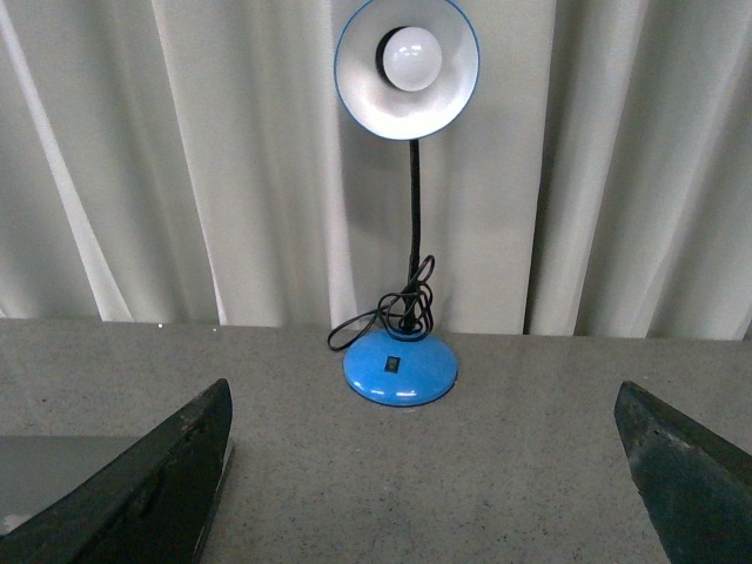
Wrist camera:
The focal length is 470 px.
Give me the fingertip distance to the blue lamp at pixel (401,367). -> 44.2 centimeters away.
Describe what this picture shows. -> A desk lamp with a blue base and a black cord wound around its stem stands on a grey-brown surface in front of pale curtains, with two dark gripper fingers at the lower edges.
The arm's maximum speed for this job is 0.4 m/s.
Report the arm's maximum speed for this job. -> 0.4 m/s
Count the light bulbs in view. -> One light bulb
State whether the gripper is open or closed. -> The gripper is open.
